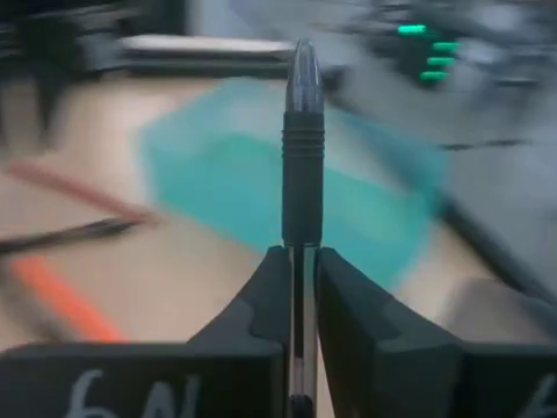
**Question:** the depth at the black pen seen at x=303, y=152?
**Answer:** About 3.7 inches.

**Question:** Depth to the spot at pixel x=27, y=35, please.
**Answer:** 9.1 inches, roughly.

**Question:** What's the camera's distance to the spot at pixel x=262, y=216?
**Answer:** Estimated at 14.1 inches.

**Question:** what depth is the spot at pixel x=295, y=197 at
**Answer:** Estimated at 3.7 inches.

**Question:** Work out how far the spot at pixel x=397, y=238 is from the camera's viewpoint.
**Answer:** Somewhere near 14.9 inches.

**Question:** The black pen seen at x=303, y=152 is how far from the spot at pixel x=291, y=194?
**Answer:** Straight line: 0.4 inches.

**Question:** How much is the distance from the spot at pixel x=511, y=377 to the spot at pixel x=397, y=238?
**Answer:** Approximately 14.0 inches.

